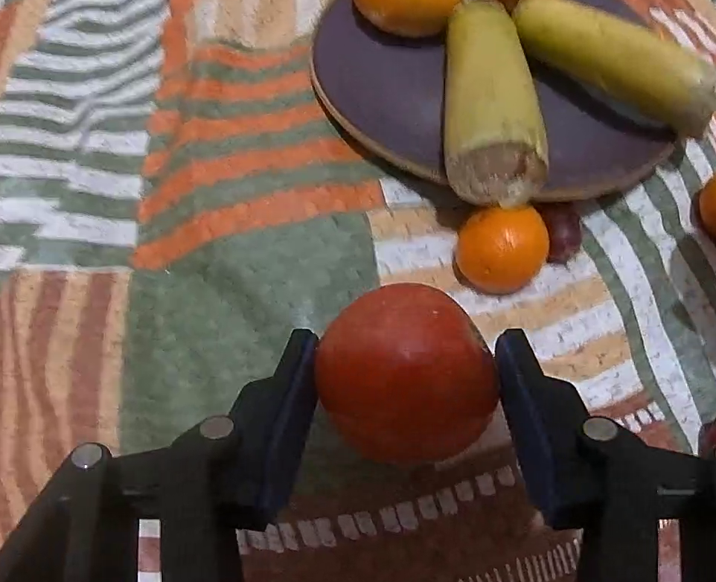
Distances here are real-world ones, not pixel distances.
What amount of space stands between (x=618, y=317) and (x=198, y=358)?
0.16 m

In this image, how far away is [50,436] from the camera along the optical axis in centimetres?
13.9

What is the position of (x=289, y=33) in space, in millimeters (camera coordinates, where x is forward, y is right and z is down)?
(221, -41, -139)

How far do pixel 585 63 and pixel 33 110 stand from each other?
300mm

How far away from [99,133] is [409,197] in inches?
6.35

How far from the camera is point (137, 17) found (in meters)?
0.25

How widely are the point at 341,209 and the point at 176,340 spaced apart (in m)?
0.08

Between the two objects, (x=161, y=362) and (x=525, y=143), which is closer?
(x=525, y=143)

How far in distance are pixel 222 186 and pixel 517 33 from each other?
152mm

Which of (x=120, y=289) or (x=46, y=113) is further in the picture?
(x=46, y=113)

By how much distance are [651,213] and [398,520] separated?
158 millimetres

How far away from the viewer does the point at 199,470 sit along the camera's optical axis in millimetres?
71

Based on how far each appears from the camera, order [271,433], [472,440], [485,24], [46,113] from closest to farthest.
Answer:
[271,433], [472,440], [485,24], [46,113]

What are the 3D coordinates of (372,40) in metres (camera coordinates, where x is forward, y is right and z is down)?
(0.205, 0.005, -0.125)

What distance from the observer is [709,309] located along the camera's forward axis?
0.476ft

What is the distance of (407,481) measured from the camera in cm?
13.8

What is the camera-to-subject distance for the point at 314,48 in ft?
0.64

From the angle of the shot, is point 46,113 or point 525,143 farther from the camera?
point 46,113

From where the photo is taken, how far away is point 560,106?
0.617ft

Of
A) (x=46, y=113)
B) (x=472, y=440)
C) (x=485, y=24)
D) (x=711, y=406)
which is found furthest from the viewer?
(x=46, y=113)

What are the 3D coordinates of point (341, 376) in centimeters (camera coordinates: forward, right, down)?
(10.2, -0.4, 1.9)

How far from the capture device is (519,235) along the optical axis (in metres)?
0.15

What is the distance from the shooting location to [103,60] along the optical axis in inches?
9.42
